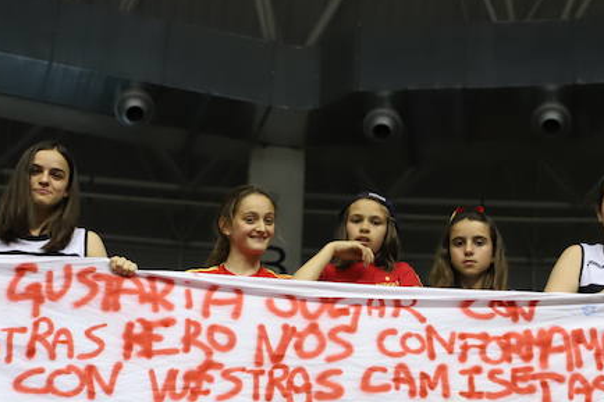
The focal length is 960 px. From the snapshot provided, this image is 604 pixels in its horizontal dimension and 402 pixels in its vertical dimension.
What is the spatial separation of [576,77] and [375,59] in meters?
2.16

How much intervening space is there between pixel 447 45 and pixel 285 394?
7154 mm

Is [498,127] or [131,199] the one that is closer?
[498,127]

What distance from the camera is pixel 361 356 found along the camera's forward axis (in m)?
4.17

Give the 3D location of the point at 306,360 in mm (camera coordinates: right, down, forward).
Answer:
(22, 700, 4179)

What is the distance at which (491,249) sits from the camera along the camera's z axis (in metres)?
4.68

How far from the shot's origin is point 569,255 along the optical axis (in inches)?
175

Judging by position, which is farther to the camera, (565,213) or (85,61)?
(565,213)

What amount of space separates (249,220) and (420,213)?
14305 mm

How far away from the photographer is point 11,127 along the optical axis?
57.8ft

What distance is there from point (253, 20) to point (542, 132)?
15.9 ft

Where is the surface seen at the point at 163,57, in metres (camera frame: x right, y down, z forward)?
(-1.52, -1.57, 10.72)

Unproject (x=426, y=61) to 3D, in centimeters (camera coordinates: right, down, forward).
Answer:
(136, -151, 1056)

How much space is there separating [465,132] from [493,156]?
39.6 inches

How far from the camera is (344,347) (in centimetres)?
419

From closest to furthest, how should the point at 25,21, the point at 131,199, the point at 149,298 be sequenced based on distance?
1. the point at 149,298
2. the point at 25,21
3. the point at 131,199

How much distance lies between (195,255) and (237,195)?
16.2 m

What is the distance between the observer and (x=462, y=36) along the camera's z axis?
34.8ft

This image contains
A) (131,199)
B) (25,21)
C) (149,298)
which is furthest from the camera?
(131,199)

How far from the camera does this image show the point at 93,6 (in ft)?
34.8

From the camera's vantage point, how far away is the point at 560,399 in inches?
161

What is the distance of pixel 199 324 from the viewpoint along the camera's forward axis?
423cm

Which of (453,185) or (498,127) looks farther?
(453,185)
